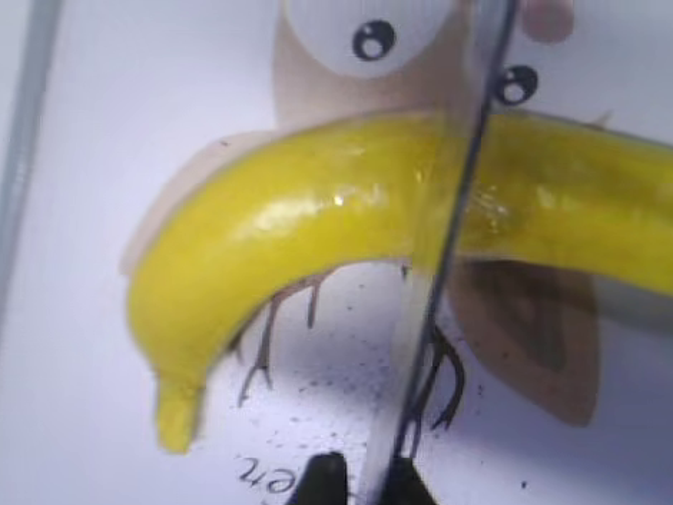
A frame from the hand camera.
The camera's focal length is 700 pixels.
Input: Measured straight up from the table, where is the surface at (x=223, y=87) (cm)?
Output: Its height is 0.0 centimetres.
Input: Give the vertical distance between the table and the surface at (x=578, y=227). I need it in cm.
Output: It's 3.2 centimetres up.
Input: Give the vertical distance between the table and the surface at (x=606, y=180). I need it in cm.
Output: Its height is 3.2 centimetres.
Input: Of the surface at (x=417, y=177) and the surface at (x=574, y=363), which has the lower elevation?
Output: It's the surface at (x=574, y=363).
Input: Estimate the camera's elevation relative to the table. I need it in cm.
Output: It's 19.9 centimetres up.
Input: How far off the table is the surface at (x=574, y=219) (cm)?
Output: Its height is 3.3 centimetres.
